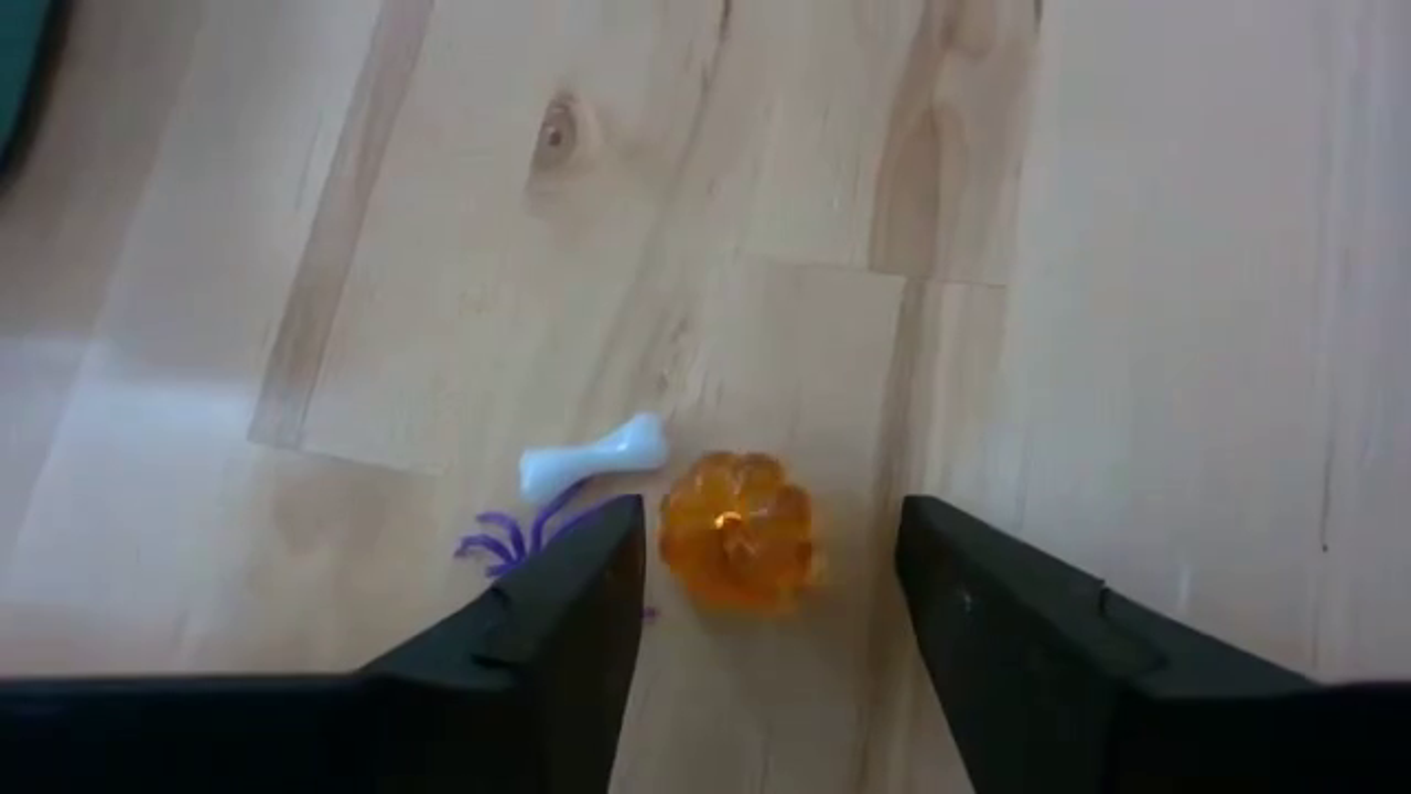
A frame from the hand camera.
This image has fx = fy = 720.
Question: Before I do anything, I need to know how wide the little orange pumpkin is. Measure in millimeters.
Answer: about 22 millimetres

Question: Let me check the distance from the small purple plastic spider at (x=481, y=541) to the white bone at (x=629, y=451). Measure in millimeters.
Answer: about 29 millimetres

